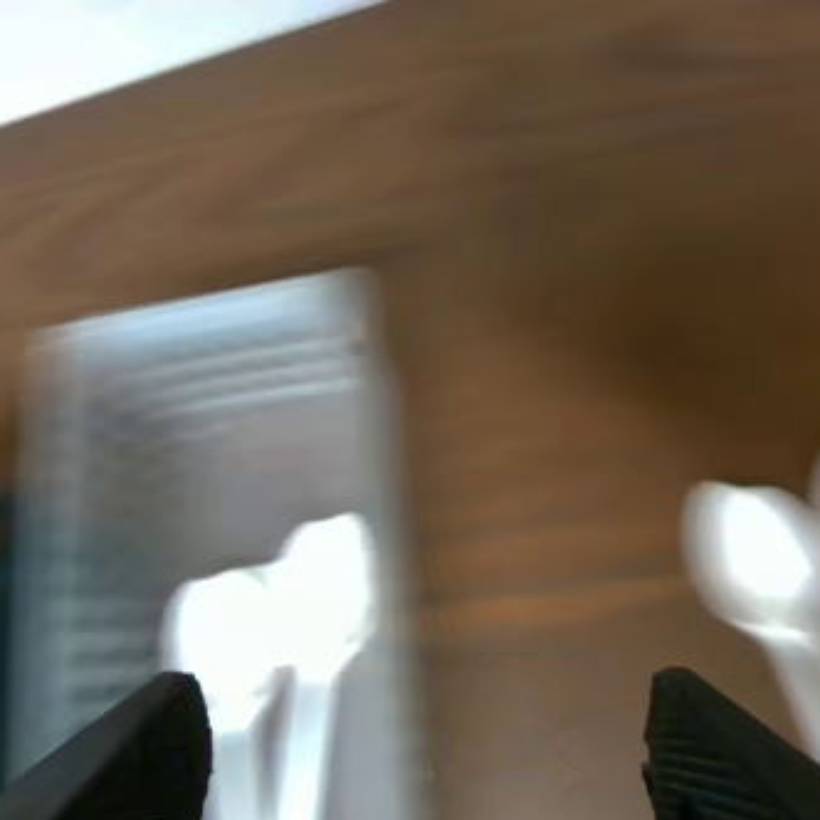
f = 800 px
Question: Measured only along the gripper's pointing direction, how far away from the fingertips is the white slotted container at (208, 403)? Measure in millimetres. A rough figure will do.
Answer: 294 millimeters.

Question: Give me the side offset to the white slotted container, measured from the fingertips. Measure in millimetres. A rough figure will do.
Answer: 102 millimeters to the left.

